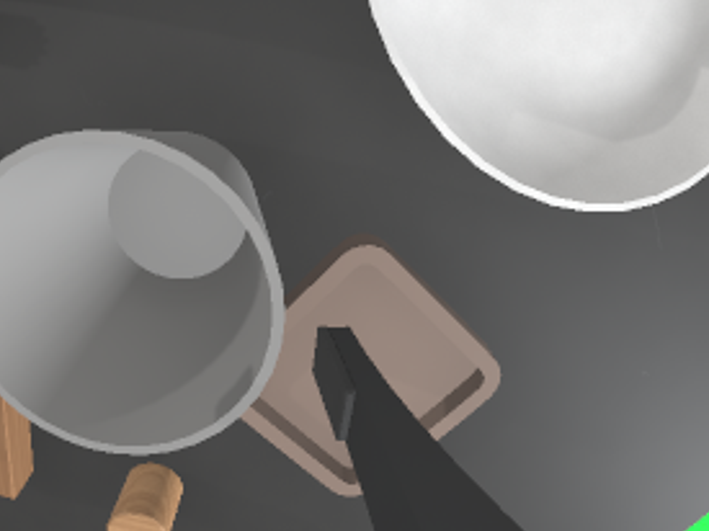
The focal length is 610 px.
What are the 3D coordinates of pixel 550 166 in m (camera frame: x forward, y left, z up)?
(0.222, -0.075, 0.035)

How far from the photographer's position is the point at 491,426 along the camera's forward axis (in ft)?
0.933

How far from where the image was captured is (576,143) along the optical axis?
22.8 centimetres

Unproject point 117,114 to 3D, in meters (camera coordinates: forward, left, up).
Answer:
(0.221, 0.092, 0.060)

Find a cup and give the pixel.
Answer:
(119, 287)

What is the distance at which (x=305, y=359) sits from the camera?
260mm

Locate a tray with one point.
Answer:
(388, 338)

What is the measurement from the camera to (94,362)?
0.182 metres

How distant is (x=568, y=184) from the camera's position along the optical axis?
22.0cm

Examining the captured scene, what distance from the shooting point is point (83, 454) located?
27.5 cm

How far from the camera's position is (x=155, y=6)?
0.683ft

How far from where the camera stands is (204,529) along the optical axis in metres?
0.295

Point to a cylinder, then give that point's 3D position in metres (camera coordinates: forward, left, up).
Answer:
(145, 509), at (0.246, 0.087, -0.111)
